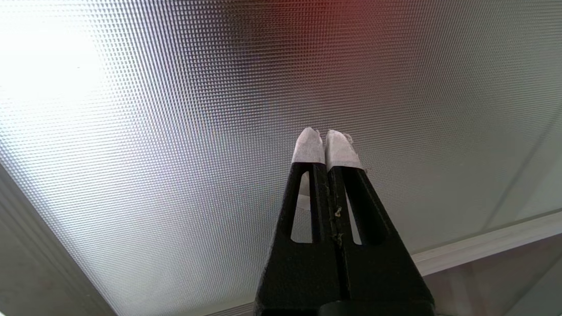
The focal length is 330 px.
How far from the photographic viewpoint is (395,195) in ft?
1.166

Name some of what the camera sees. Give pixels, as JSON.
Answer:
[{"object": "dotted glass pane", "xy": [170, 96]}]

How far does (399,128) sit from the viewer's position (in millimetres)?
306

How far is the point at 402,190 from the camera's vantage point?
350 mm

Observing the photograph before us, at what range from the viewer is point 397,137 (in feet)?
1.022
